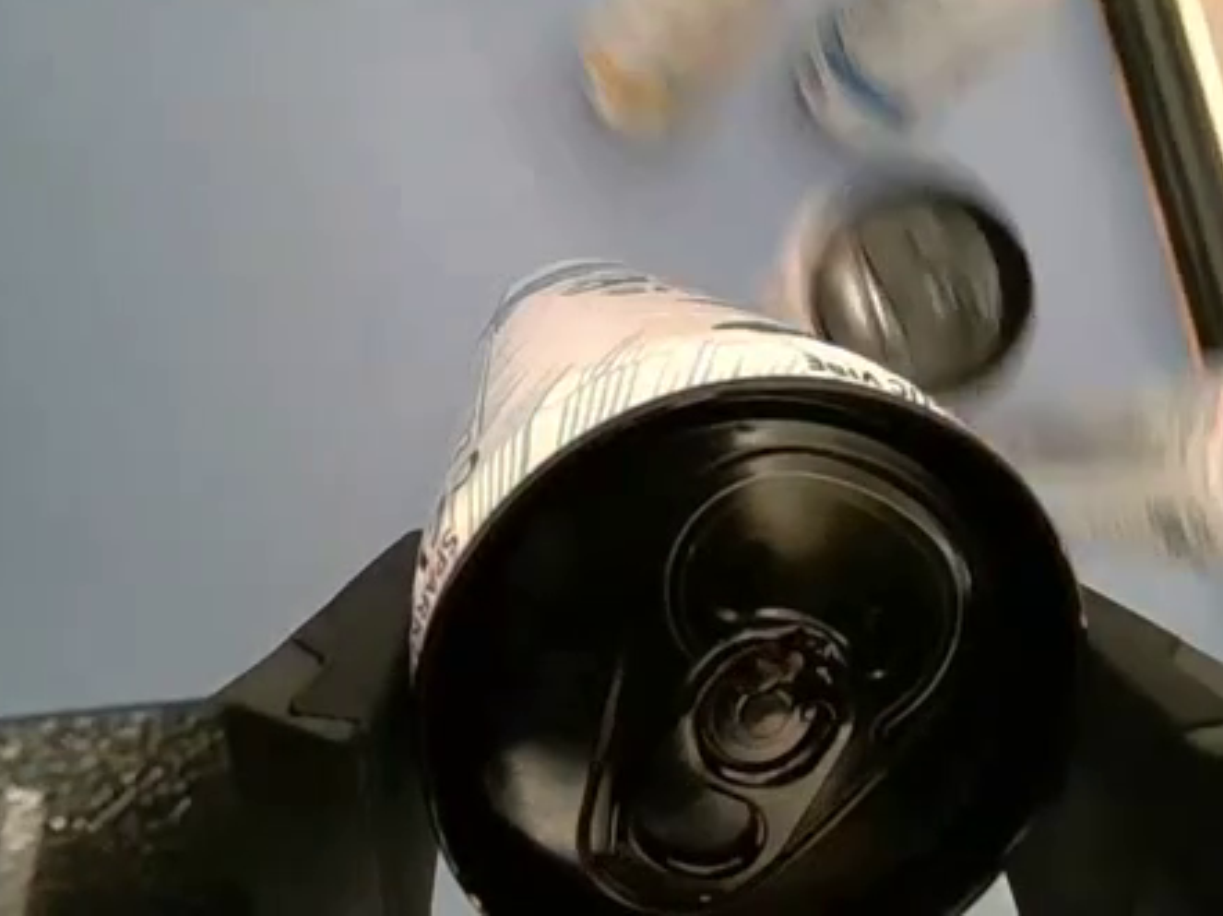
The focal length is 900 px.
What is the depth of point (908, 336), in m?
0.210
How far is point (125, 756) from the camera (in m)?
0.038
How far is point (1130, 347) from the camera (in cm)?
38.0
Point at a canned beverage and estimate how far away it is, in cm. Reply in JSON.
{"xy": [748, 637], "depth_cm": 7.2}
